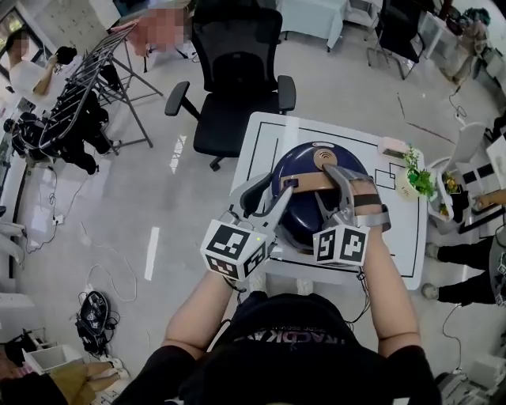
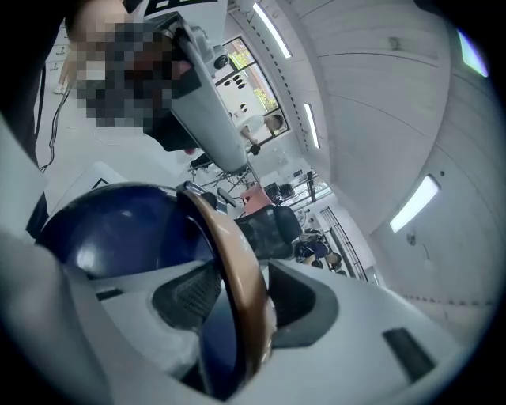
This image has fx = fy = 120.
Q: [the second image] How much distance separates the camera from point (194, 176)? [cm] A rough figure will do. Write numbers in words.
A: two hundred nineteen centimetres
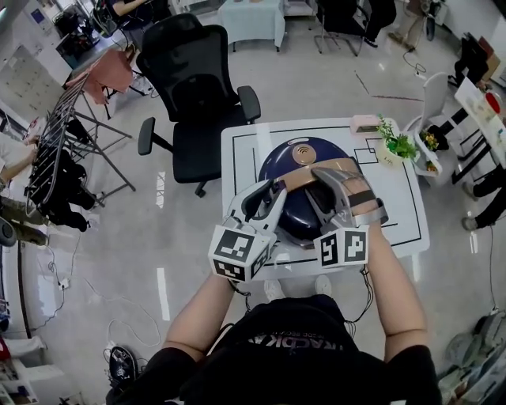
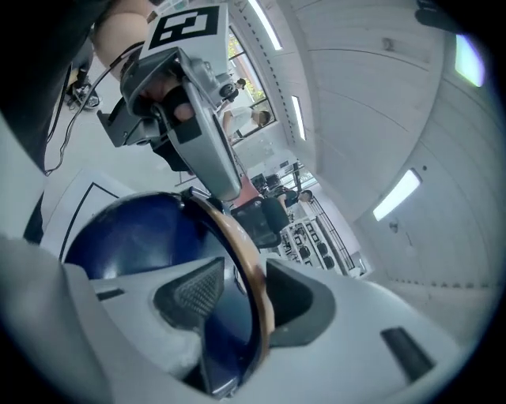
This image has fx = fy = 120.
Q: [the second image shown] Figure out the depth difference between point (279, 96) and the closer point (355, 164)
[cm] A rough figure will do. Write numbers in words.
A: ninety-six centimetres
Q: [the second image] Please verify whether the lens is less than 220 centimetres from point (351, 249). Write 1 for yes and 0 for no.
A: 0
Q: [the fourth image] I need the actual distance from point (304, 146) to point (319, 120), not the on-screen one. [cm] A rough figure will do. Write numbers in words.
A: one hundred thirty-eight centimetres
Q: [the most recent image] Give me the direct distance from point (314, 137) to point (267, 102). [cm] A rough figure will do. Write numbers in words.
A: two hundred twelve centimetres
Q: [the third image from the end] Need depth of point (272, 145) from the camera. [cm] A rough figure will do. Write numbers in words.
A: three hundred ninety-four centimetres
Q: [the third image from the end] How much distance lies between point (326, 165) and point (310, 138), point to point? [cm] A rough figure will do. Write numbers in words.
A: one hundred six centimetres
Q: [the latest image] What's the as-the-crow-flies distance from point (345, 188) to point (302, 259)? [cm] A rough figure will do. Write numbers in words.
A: two hundred centimetres
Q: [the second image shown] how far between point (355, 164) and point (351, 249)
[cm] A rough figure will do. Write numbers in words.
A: six hundred one centimetres
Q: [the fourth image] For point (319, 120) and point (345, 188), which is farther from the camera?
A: point (345, 188)
